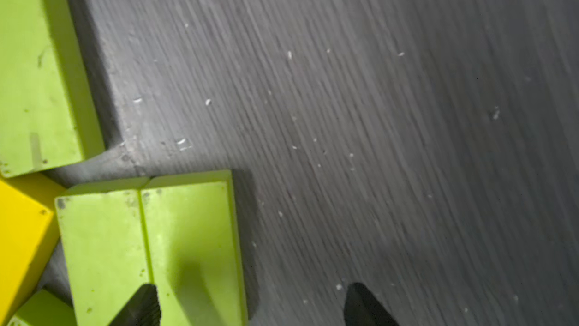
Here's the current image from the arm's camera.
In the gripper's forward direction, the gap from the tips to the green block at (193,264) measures 1.1 centimeters.
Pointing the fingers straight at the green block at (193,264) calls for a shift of 2.3 centimeters left and 0.1 centimeters up.
